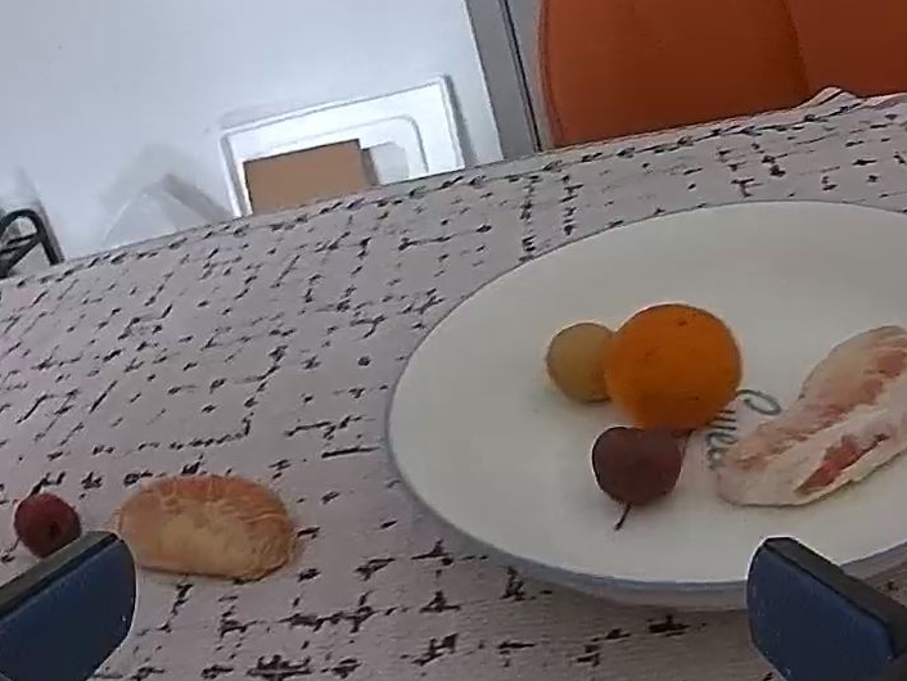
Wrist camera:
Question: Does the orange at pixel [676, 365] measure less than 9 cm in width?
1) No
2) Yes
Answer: 2) Yes

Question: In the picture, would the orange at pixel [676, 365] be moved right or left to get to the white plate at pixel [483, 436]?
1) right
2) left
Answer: 2) left

